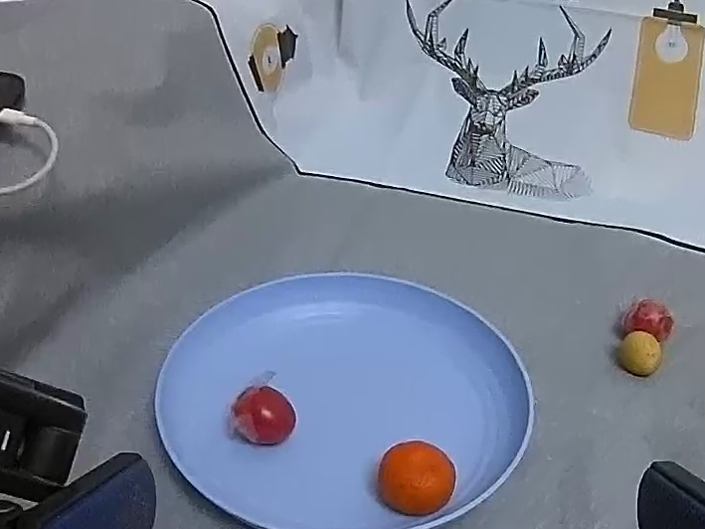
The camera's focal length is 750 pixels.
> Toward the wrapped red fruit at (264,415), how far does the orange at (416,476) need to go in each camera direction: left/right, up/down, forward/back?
Left by 0.076 m, up by 0.024 m and forward by 0.028 m.
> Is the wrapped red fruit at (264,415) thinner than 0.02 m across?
No.
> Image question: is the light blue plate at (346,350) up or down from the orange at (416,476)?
Up.
